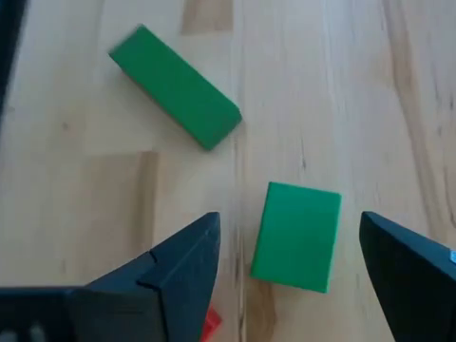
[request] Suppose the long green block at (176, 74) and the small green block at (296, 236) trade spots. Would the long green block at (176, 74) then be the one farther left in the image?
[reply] no
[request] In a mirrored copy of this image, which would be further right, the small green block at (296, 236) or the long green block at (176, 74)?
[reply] the long green block
